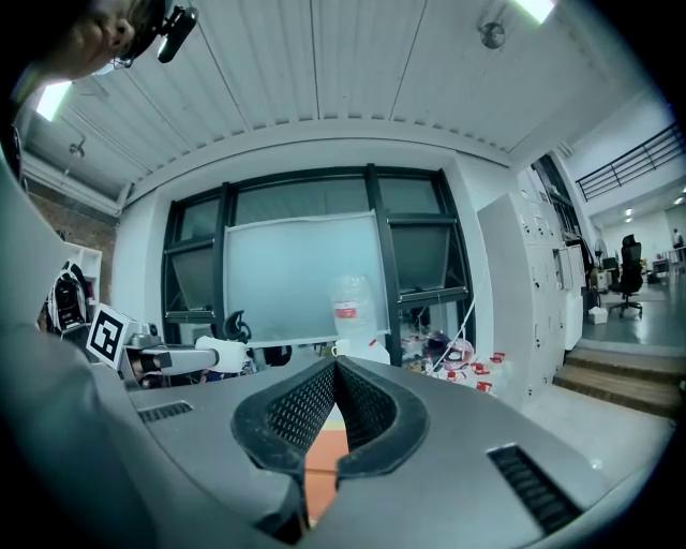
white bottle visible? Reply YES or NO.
YES

